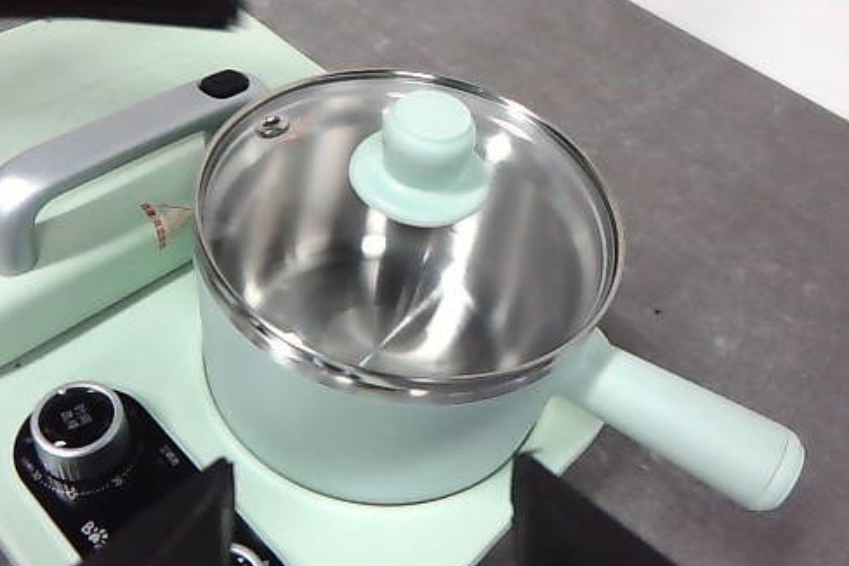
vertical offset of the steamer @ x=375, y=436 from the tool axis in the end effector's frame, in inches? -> down by 2.7
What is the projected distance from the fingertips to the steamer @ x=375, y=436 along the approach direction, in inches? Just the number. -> 4.9
